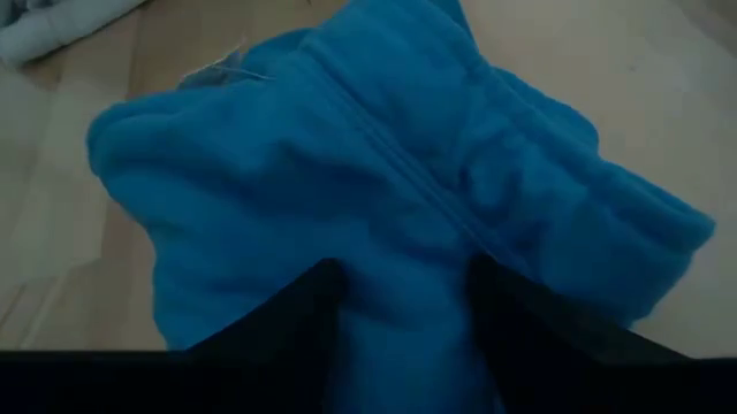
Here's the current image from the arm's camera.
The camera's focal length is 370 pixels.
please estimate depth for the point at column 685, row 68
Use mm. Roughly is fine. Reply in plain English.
122 mm, roughly.
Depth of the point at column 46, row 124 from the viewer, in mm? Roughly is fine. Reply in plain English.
Maybe 172 mm.
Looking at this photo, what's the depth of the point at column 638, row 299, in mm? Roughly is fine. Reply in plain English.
About 91 mm.
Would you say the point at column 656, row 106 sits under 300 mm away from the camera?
yes
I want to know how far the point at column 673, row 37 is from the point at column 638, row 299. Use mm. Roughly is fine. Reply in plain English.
Best guess: 98 mm.
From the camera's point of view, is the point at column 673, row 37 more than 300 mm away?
no
